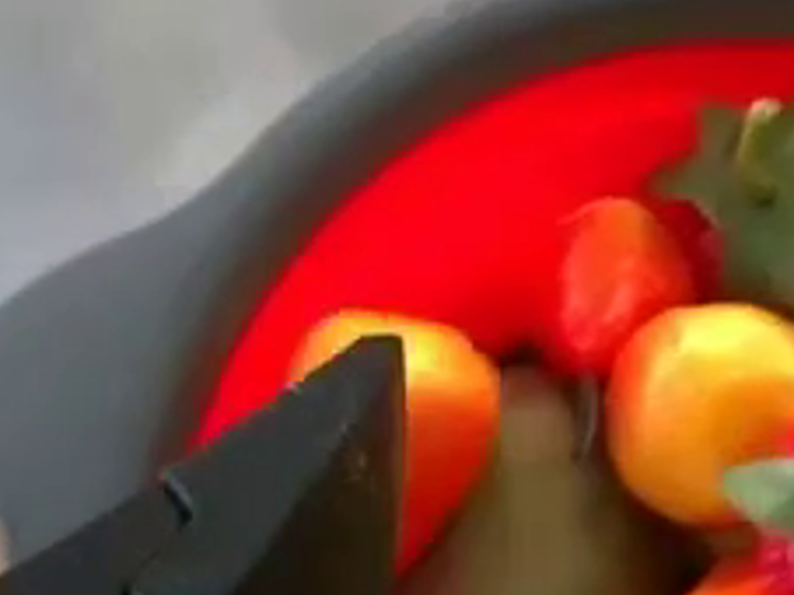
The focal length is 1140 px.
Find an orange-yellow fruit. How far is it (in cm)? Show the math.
Position in the image: (715, 369)
Edge pixels: (654, 506), (754, 306)
Size in pixels = √((754 − 654)² + (506 − 306)²) = 224 px
Actual size ≈ 3.1 cm
Depth = focal length × actual size ÷ size in pixels = 1140 × 3.1 ÷ 224 = 15.8 cm
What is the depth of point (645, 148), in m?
0.188
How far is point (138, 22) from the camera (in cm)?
149.7
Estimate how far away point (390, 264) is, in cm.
17.1
